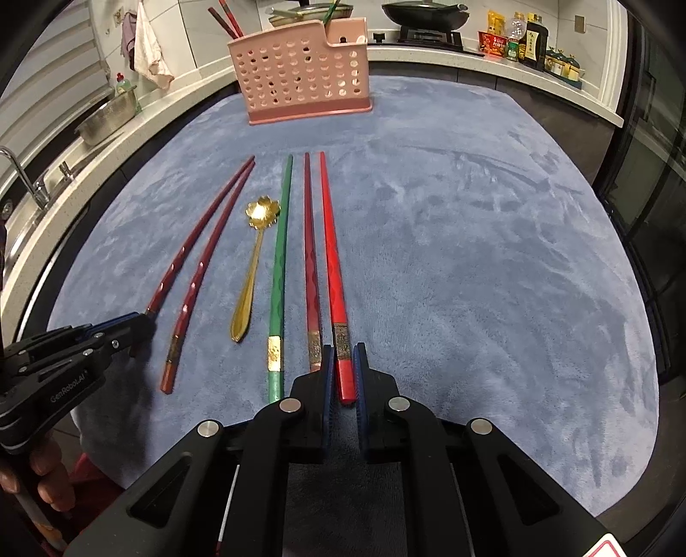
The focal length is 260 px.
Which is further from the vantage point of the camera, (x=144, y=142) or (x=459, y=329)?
(x=144, y=142)

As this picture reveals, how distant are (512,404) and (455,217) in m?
0.136

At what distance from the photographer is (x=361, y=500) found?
0.096 metres

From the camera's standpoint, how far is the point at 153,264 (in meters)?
0.198

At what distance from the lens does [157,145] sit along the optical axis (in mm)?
424

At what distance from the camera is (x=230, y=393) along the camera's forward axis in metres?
0.133

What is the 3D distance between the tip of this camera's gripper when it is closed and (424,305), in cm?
5.6

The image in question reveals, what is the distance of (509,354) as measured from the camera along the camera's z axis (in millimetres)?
125

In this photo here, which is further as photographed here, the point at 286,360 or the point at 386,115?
the point at 386,115

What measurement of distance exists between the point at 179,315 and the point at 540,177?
1.179 feet

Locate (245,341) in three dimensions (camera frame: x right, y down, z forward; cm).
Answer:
(-5.9, 3.2, 14.9)

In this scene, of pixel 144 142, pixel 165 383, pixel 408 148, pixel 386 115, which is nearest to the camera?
pixel 165 383

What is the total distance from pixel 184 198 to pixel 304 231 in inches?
6.71

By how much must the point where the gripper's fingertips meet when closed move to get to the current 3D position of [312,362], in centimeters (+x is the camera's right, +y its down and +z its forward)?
(-1.8, 0.3, 0.6)

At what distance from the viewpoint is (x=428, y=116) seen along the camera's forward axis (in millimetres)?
291

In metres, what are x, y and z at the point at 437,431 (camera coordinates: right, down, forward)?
(0.025, 0.039, 0.062)

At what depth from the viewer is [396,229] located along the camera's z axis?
183 millimetres

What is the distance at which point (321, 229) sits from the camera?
0.625 feet

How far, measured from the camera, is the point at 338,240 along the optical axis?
183mm

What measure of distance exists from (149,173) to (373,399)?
1.524ft

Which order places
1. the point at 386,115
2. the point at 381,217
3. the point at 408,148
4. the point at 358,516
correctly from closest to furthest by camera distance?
the point at 358,516, the point at 381,217, the point at 408,148, the point at 386,115

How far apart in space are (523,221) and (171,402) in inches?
11.38

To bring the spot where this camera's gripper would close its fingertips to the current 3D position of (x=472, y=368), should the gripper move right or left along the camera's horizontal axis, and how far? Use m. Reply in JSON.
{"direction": "right", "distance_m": 0.066}

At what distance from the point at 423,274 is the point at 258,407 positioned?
12.4 cm

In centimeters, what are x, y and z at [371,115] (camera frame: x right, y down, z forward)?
(3.6, -23.1, 30.0)

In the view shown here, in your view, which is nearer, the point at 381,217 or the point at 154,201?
the point at 381,217

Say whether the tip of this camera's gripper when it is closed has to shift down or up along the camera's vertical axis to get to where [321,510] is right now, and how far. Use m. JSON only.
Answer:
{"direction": "down", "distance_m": 0.071}
